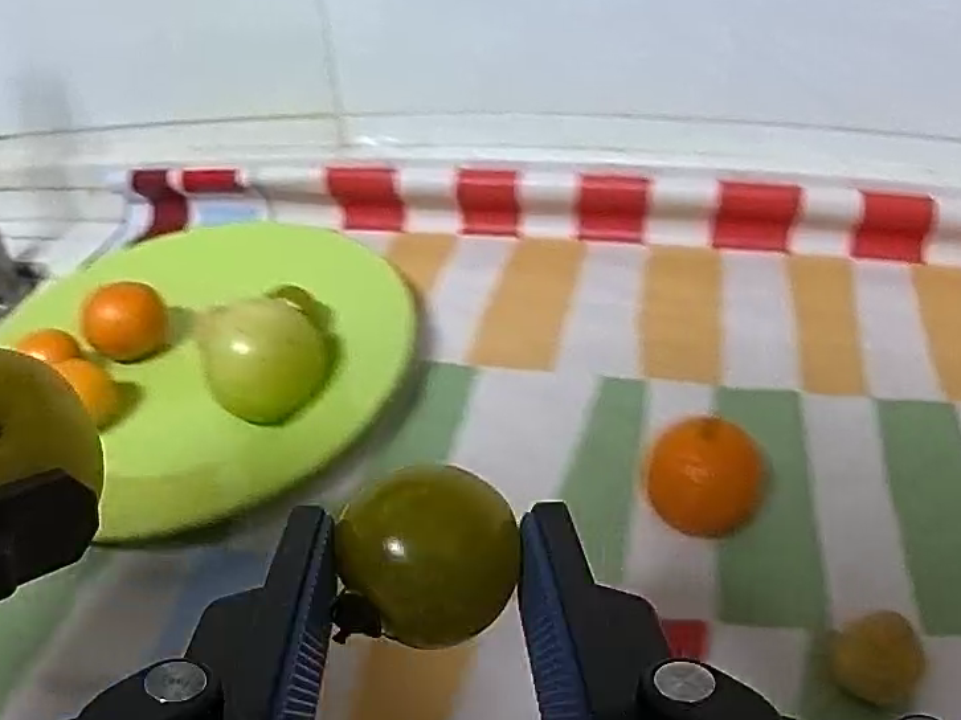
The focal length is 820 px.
### Which of the two gets the smaller horizontal pixel coordinate, the dark green tomato at (429, 557) or the small yellowish fruit at (879, 657)?
the dark green tomato

### To slide the small yellowish fruit at (879, 657) until it touches the dark green tomato at (429, 557), which way, left or right, must the small yellowish fruit at (879, 657) be pushed as seen in the image?
left

